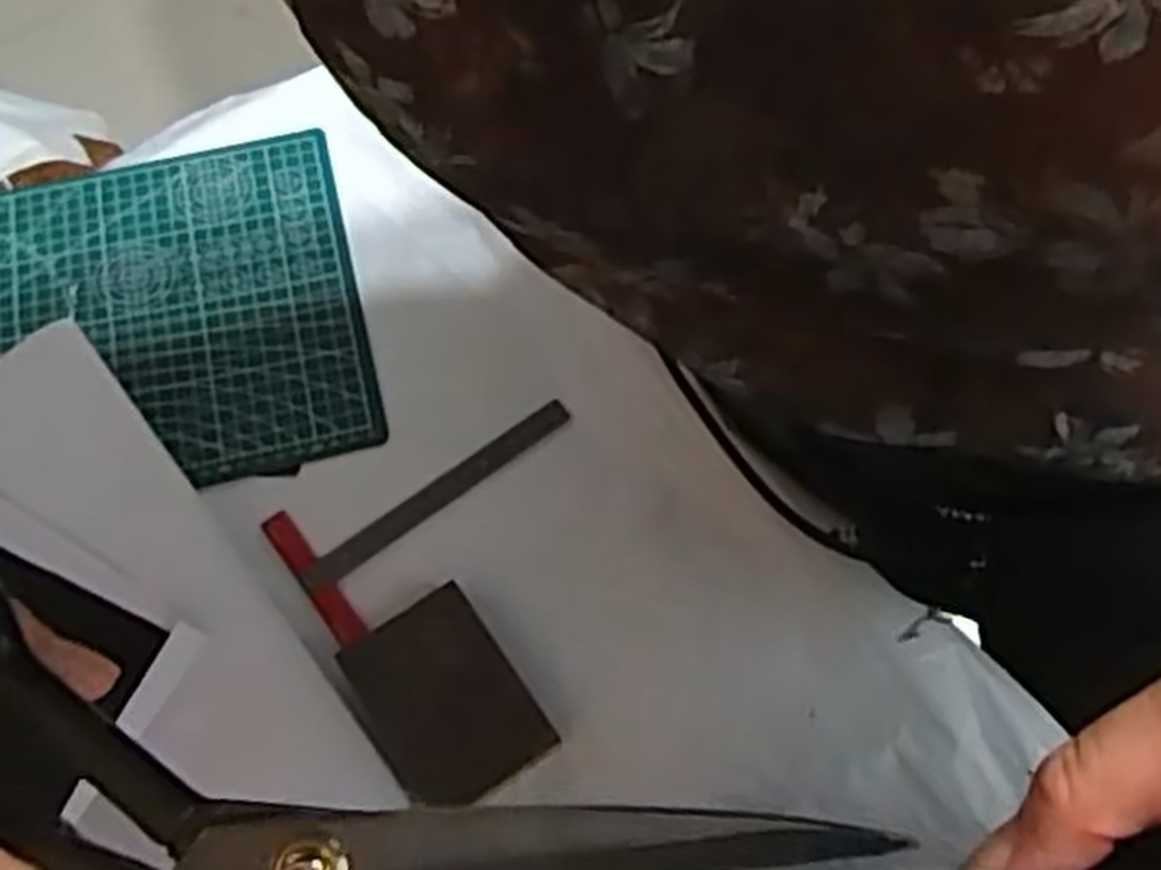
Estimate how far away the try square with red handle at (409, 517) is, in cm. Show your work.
Edges: (300, 587), (566, 409)
Actual span ~ 17.3 cm
Span in the image = sqrt((566 - 300)**2 + (587 - 409)**2) = 320 px
Focal length ~ 1140 px
Distance from the camera = focal length * actual span / span in the image = 1140 * 17.3 / 320 = 61.6 cm
